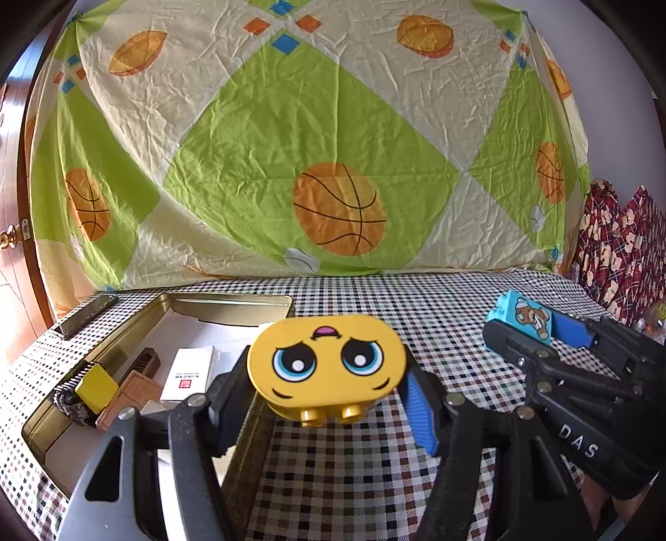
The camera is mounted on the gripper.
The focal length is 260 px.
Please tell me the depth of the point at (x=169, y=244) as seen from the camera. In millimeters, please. Approx. 405 mm.
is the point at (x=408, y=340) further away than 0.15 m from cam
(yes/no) Yes.
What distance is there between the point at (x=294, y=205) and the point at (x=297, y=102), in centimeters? Approx. 17.3 cm.
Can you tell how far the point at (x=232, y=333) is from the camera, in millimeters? Approx. 298 mm.
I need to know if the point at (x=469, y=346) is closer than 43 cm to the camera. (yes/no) Yes.
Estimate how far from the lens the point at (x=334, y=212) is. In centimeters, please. Approx. 40.0 cm.
